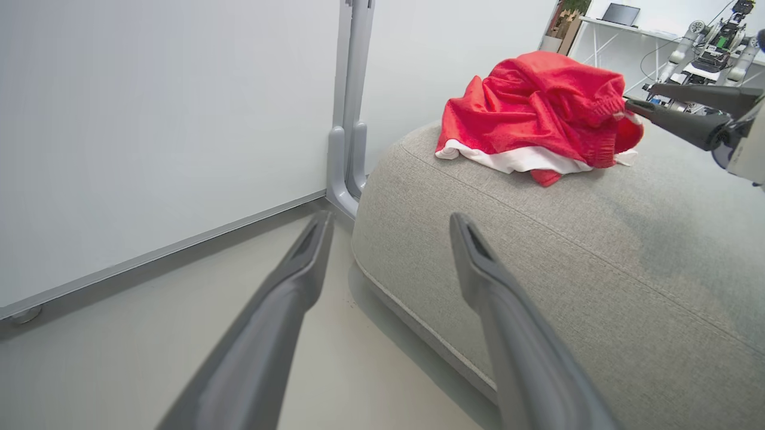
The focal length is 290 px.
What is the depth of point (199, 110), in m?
0.432
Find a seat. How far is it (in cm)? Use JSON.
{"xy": [597, 269], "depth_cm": 26.7}
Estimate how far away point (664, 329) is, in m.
0.241
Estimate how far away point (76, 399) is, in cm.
36.2
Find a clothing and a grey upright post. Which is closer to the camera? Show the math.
Clothing: at (532, 113), depth ≈ 33.2 cm
Grey upright post: at (349, 119), depth ≈ 65.6 cm
Compare the depths: 33.2 < 65.6
Closer to the camera: clothing
